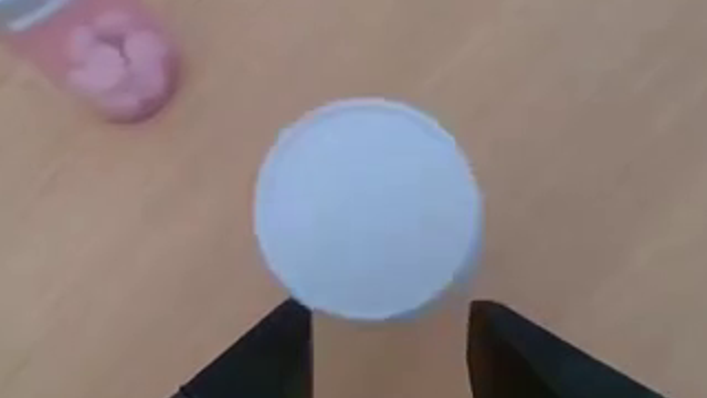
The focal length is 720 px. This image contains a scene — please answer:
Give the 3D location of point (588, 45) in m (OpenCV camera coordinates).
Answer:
(0.049, -0.032, 0.153)

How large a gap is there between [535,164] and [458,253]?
0.07 m

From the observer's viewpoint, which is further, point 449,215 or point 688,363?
point 688,363

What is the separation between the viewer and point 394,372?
14.3cm

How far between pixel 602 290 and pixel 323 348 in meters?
0.06

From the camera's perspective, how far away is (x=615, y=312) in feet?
0.47

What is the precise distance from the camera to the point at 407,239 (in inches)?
3.63

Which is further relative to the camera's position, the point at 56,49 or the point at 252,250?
the point at 252,250

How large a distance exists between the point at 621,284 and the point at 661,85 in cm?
4.2

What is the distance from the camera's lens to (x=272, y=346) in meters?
0.09

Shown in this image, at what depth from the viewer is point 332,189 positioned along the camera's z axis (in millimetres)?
96

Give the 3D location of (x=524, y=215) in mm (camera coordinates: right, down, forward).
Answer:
(35, 3, 147)

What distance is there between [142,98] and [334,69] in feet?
0.13

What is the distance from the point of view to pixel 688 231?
146 millimetres

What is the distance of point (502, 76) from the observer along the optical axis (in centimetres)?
15.2

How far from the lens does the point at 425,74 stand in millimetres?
152

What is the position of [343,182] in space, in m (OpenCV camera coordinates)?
(-0.001, -0.002, 0.096)

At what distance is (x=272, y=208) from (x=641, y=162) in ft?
0.29

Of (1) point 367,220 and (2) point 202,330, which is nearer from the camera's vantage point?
(1) point 367,220

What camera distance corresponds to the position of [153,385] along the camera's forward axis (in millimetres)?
143

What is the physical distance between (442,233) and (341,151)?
1.7 cm
